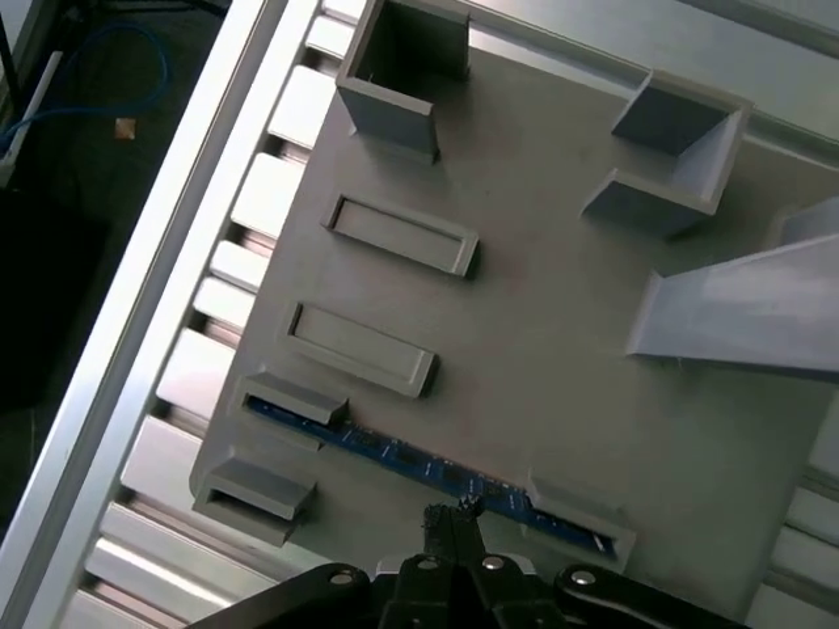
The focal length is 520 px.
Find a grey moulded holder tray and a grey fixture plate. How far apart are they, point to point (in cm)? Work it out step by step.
Grey moulded holder tray: at (679, 130), depth ≈ 17.8 cm
Grey fixture plate: at (698, 451), depth ≈ 19.3 cm
Gap in the image plane ≈ 11.6 cm
Depth gap = 19.3 − 17.8 = 1.5 cm
Distance = √(gap in the image plane² + depth gap²) = √(11.6² + 1.5²) = 11.7 cm
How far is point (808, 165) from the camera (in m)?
0.192
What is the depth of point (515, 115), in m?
0.200
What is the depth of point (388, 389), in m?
0.201
